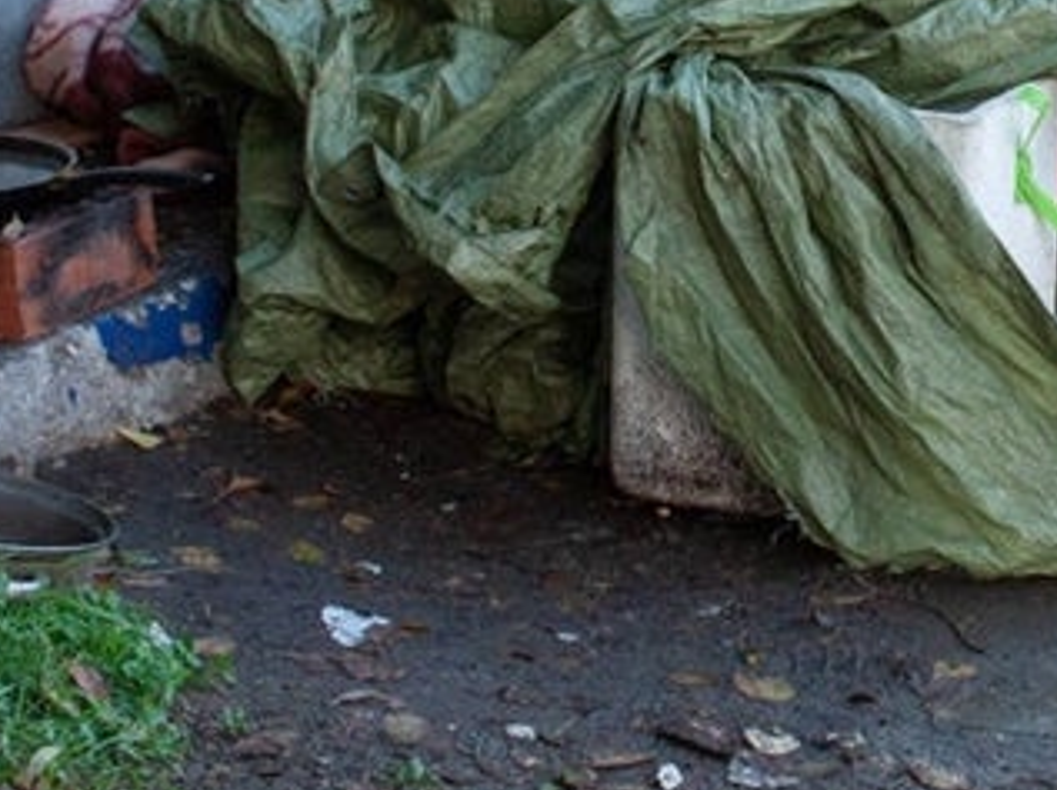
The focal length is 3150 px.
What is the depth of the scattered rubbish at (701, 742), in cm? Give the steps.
Edge pixels: (655, 724), (736, 754)
True size ≈ 12.8 cm
Size in pixels = √((736 - 655)² + (754 - 724)²) = 86 px
Depth = focal length × true size / size in pixels = 3150 × 12.8 / 86 = 468.8 cm
